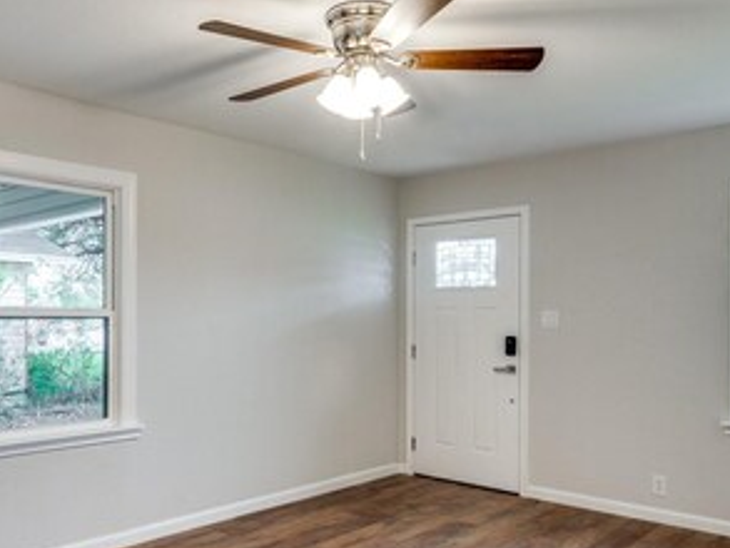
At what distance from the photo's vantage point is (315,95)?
3723 millimetres

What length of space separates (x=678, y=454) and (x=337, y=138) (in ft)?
9.41

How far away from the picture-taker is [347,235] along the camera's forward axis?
5399mm

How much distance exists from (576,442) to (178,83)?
11.3 ft

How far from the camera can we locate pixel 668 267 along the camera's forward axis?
183 inches

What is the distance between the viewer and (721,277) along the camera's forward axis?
446 cm

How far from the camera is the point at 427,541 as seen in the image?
4045mm

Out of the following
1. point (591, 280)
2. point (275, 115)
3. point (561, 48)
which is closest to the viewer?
point (561, 48)

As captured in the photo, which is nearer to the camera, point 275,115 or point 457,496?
point 275,115

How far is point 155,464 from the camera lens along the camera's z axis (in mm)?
3934

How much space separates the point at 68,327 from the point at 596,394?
338 cm

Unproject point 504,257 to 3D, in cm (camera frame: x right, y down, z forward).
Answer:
(97, -9, 532)

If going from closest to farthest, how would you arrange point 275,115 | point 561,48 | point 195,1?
point 195,1, point 561,48, point 275,115

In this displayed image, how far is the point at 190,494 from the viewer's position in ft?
13.5

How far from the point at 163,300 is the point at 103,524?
130 cm

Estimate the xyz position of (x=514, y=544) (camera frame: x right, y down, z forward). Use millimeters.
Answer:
(826, 1550, 4062)

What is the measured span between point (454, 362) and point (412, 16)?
11.9ft

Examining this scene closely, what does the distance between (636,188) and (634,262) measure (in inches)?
18.6

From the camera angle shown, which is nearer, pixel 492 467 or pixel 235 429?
pixel 235 429

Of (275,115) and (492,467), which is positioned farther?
(492,467)

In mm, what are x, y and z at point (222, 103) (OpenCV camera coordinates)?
(-779, -898, 3794)

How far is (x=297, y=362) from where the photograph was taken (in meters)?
4.92

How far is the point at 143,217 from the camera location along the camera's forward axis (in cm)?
396
